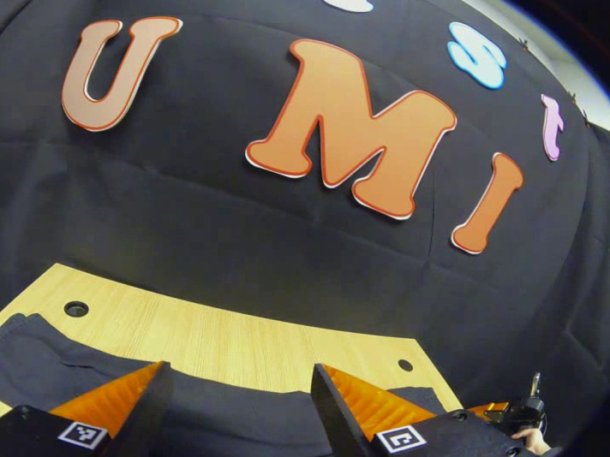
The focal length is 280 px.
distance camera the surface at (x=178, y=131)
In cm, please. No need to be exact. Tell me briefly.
Somewhere near 44cm.
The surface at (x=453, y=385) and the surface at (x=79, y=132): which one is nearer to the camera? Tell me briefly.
The surface at (x=79, y=132) is the nearer one.
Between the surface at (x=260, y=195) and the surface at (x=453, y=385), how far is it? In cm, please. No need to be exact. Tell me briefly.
Approximately 106cm.
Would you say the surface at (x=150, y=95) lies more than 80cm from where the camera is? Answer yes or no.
No
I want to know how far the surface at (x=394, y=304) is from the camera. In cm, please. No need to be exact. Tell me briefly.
I'd estimate 67cm.
